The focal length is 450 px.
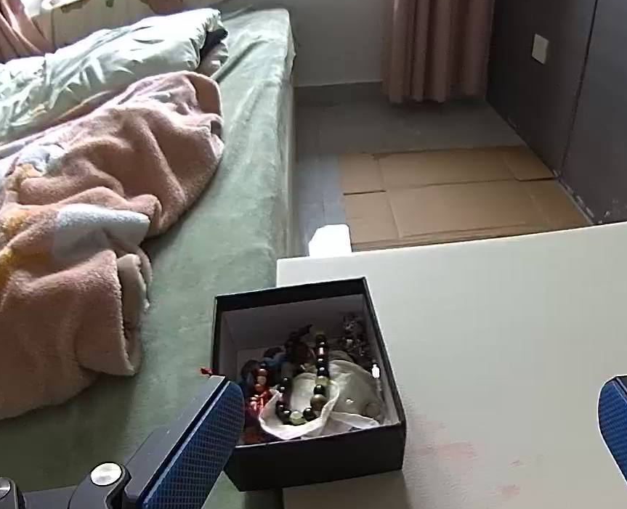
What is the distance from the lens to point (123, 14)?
4.912 feet

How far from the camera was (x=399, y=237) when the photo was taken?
44.18 inches

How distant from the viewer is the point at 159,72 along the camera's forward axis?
29.22 inches

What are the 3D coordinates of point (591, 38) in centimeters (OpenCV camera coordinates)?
(71.6, -60.0, 93.2)

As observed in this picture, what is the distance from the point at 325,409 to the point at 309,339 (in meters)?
0.08

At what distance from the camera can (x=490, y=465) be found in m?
0.24

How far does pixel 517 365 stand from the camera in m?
0.29

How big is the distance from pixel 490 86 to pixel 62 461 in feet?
6.23

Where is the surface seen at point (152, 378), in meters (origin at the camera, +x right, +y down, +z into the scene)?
(-0.128, 0.093, 0.321)

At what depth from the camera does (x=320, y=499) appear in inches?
9.40

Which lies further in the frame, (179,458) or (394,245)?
(394,245)

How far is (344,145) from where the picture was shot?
152.1 centimetres

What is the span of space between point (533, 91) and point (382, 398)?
1.43m

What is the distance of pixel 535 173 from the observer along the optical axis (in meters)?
1.29

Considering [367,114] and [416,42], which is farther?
[367,114]

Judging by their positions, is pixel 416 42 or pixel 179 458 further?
pixel 416 42

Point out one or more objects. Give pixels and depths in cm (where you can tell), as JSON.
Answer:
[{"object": "black open box", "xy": [314, 455], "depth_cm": 22.0}, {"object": "bed", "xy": [241, 197], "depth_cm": 51.0}, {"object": "white cloth pouch", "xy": [342, 403], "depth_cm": 25.1}, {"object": "pink blanket", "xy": [15, 255]}, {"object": "white table", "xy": [532, 401], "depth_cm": 26.8}]

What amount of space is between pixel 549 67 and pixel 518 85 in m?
0.24
